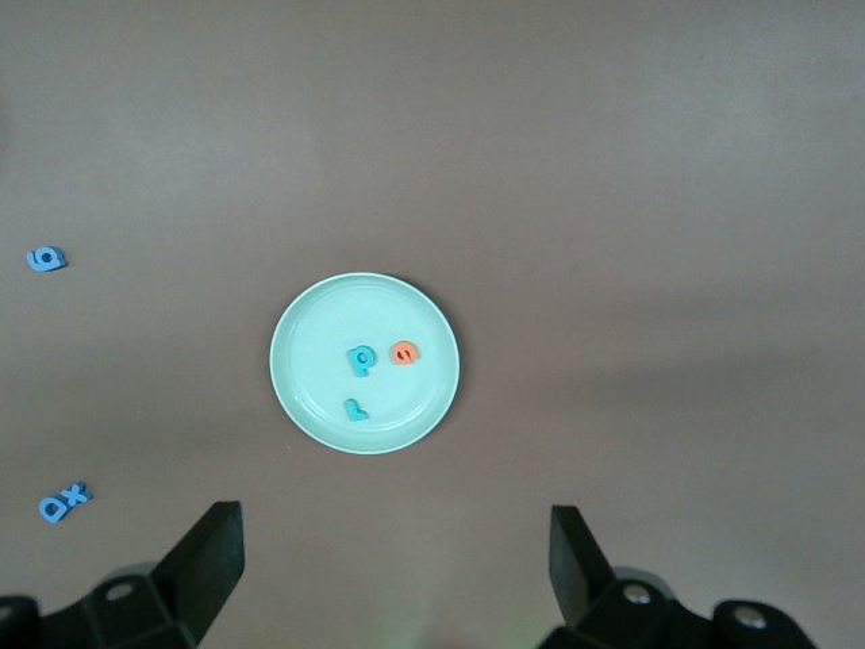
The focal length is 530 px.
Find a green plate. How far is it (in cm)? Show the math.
Position in the image: (318, 352)
Edges: (269, 363), (460, 363)
Span in the image = 460 - 269 = 191 px
True span ≈ 20.0 cm
Distance = focal length · true span / span in the image = 530 · 20.0 / 191 = 55.5 cm
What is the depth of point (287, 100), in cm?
51.2
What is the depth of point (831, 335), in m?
0.553
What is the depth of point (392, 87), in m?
0.506
